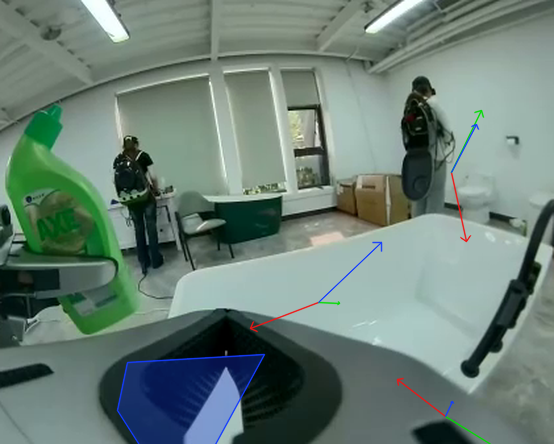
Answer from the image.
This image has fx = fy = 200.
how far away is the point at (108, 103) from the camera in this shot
2.03 m
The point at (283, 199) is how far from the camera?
3.24 m
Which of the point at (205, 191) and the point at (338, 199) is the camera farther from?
the point at (338, 199)
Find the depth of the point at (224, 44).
2.19 m
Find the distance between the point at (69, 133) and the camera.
1.85 m
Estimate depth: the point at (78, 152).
1.99 m
